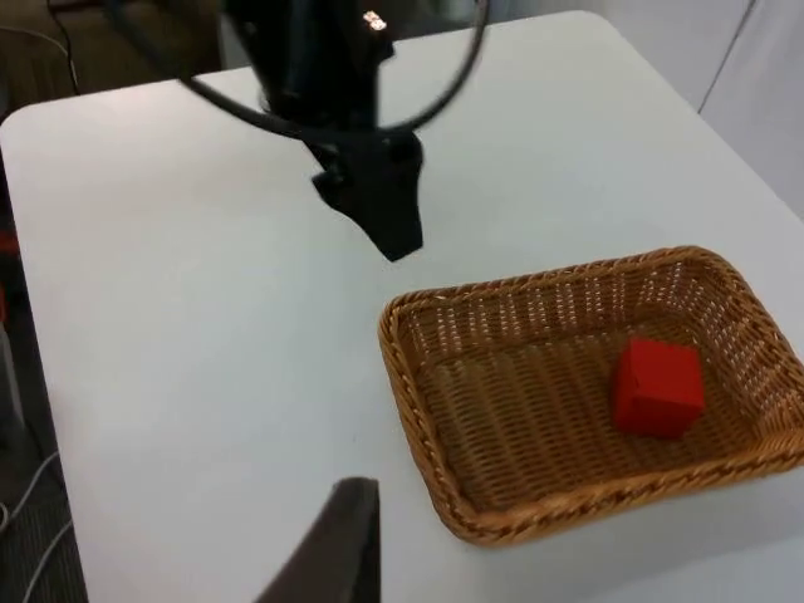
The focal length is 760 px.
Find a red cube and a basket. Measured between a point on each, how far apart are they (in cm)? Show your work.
Red cube: at (657, 386), depth: about 53.7 cm
Basket: at (592, 377), depth: about 60.3 cm
Gap across the image: about 2.9 cm
Depth gap = 60.3 - 53.7 = 6.6 cm
Straight-line distance = sqrt(gap across the image^2 + depth gap^2) = sqrt(2.9^2 + 6.6^2) = 7.2 cm
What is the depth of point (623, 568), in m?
0.523
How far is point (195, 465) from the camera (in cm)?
53.7
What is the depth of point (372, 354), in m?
0.607
